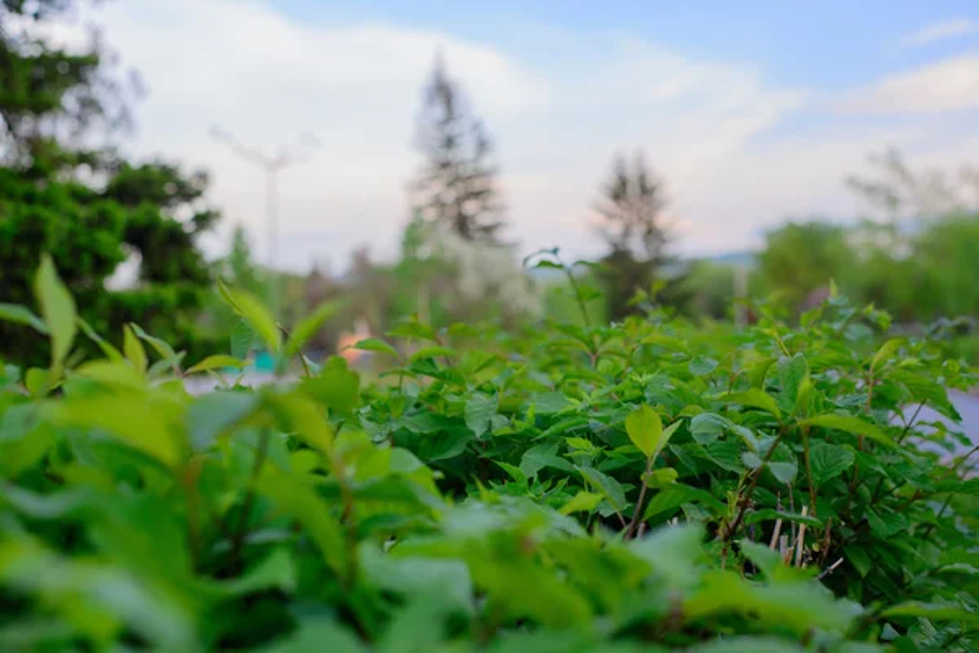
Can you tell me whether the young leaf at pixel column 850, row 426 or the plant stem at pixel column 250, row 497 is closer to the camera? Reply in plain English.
The plant stem.
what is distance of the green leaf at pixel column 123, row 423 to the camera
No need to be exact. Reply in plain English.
Looks like 23in.
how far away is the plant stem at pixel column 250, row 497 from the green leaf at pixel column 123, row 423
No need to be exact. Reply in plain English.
About 4in, straight-line.
